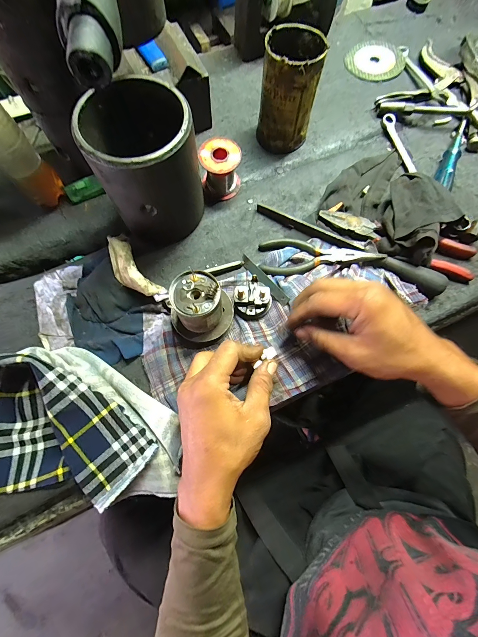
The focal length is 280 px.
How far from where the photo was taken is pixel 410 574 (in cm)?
25.8

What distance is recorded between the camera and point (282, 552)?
386 millimetres

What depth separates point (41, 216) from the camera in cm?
38.4

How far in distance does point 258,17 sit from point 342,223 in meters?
0.368

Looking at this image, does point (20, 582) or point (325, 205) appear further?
point (20, 582)

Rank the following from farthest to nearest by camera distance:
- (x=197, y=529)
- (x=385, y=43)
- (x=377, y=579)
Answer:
(x=385, y=43), (x=377, y=579), (x=197, y=529)

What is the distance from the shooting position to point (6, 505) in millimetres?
276

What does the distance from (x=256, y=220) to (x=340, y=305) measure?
0.655ft

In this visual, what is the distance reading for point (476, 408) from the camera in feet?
0.808

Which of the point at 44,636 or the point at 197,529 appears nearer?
the point at 197,529

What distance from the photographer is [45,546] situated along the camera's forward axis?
954 millimetres

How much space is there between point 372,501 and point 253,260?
403mm

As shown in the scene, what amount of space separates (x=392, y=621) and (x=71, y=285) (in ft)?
1.463

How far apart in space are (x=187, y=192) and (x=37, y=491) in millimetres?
350

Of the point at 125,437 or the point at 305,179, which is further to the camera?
the point at 305,179

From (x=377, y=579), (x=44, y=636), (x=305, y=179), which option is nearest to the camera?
(x=377, y=579)

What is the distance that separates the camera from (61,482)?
27.8 centimetres

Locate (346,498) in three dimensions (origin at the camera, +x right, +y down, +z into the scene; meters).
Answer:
(0.170, 0.285, 0.440)

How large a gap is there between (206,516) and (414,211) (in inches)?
15.82

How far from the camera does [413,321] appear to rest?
23.6 centimetres

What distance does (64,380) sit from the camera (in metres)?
0.283

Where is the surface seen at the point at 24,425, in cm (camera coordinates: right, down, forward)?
(-23.5, 11.7, 30.5)

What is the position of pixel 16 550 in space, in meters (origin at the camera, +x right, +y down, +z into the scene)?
(-0.750, 0.782, 0.938)
